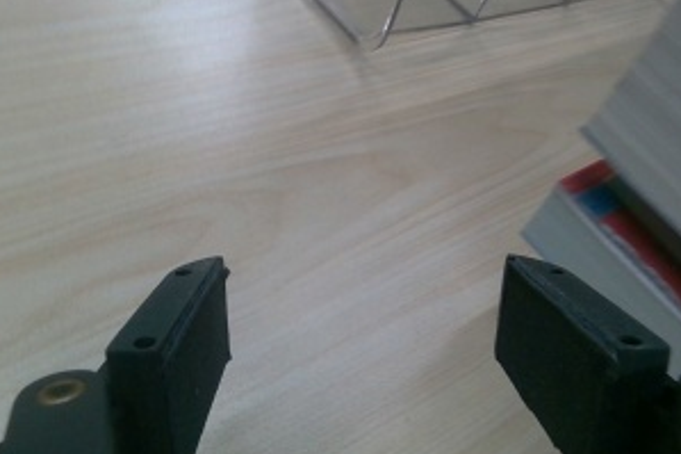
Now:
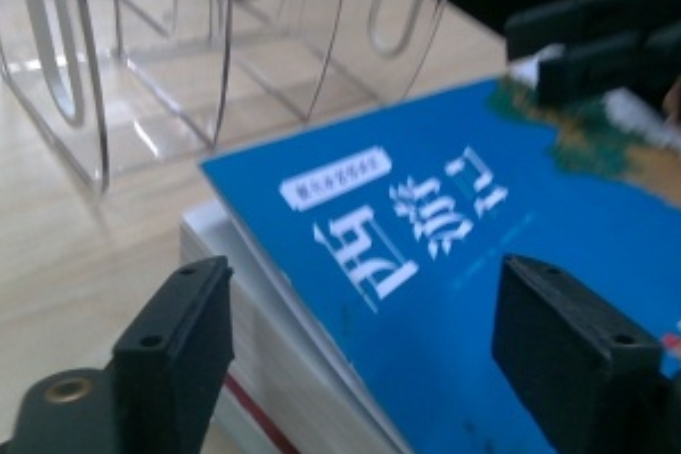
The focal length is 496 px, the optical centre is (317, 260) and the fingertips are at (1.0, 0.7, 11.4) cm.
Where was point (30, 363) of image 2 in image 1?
[317, 211]
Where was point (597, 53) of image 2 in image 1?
out of view
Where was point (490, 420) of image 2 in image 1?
out of view
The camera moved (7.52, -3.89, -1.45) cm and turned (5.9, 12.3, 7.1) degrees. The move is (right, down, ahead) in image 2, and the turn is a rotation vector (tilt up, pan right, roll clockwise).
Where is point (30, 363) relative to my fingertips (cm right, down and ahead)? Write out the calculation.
In image 1: (317, 211)
Lens distortion: small
Corrected for the turn = (317, 211) rotated by (-5.9, -12.3, -7.1) degrees = (206, 269)
Shift in x = 206 - 30 = 176 px
Pixels from centre = 206 - 317 = -111 px
Depth = (focal length × move right - pixels from centre × move ahead) / shift = (496 × 7.52 - (-111) × (-1.45)) / 176 = (3729.92 - 160.95) / 176 = 3568.97 / 176 = 20.3 cm
Right of the camera = (x - centre x) × depth / focal length = (30 - 317) × 20.3 / 496 = -11.7 cm
Down from the camera = (y - centre y) × depth / focal length = (363 - 260) × 20.3 / 496 = 4.2 cm
Offset = (right, down, depth) - fingertips = (-11.7, 4.2, 20.3) - (1.0, 0.7, 11.4) = (-12.7, 3.5, 8.9) cm
Is that point where the fingertips would close? no
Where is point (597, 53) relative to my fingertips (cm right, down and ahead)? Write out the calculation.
In image 1: out of view, so can't triangulate
Depth ≈ 21.3 cm
Right of the camera ≈ 12.2 cm
Down from the camera ≈ -9.0 cm
Offset = (right, down, depth) - fingertips = (12.2, -9.0, 21.3) - (1.0, 0.7, 11.4) = (11.2, -9.7, 9.9) cm
Is that point where the fingertips would close? no
